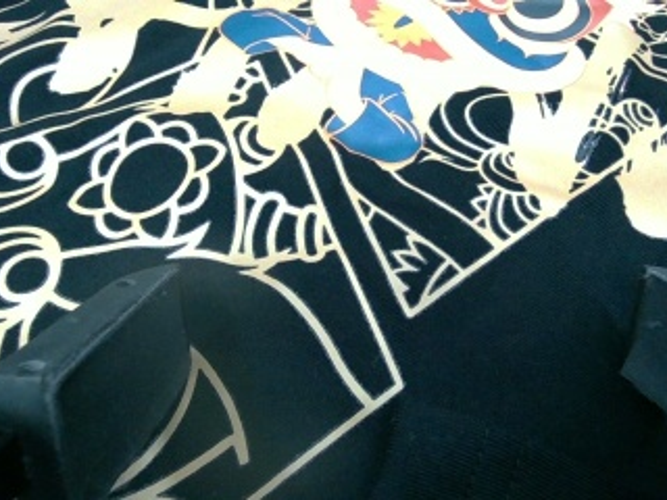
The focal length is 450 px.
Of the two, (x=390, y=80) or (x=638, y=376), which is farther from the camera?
(x=390, y=80)

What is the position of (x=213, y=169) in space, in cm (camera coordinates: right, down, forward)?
(-2.7, -1.8, 10.4)

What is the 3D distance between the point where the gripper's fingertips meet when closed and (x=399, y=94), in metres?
0.04

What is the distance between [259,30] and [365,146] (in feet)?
0.16

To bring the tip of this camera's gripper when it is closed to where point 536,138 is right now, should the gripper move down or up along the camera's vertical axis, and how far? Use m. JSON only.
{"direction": "up", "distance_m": 0.033}

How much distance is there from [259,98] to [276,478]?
85 mm

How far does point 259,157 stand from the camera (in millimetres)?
105

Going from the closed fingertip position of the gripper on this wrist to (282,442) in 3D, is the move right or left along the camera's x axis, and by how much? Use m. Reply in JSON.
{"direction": "left", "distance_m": 0.025}

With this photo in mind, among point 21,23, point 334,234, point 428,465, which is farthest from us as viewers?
point 21,23

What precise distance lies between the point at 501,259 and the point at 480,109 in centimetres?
4.1

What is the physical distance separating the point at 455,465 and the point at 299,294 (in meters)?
0.04

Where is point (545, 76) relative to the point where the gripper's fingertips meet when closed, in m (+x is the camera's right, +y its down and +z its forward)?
(0.038, -0.051, 0.001)

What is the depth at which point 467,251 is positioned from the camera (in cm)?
9.2

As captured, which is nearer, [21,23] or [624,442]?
[624,442]

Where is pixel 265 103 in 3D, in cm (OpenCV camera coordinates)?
(-1.6, -3.6, 11.3)

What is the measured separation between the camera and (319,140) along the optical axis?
0.11 metres

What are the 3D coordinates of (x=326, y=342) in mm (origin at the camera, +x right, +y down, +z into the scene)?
(-1, 17, 86)

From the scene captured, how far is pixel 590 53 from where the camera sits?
11.5cm

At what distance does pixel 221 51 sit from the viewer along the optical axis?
0.401 feet

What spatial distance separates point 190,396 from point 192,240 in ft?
0.10

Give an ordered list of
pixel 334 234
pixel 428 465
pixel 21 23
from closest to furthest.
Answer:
pixel 428 465, pixel 334 234, pixel 21 23

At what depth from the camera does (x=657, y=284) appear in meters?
0.07

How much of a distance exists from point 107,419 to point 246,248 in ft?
0.14

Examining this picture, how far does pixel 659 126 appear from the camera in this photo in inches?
4.06

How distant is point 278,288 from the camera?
91 millimetres

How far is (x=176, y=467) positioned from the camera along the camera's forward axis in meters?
0.08

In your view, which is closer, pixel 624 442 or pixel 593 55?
pixel 624 442
